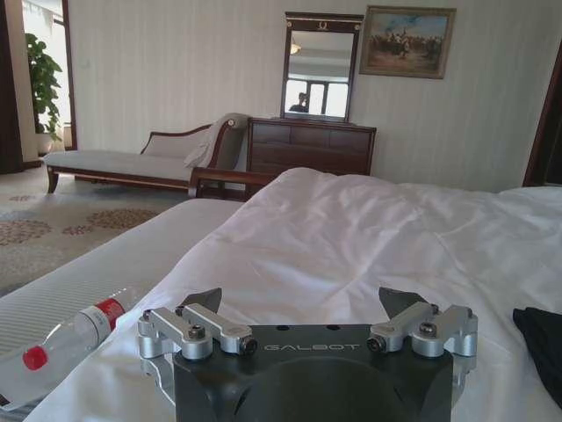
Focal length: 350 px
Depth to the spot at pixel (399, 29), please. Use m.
3.24

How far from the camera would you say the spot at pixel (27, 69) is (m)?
4.17

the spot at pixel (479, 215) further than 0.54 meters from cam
Yes.

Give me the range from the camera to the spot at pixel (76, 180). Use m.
3.89

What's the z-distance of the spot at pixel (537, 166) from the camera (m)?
3.27

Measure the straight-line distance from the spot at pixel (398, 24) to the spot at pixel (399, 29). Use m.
0.05

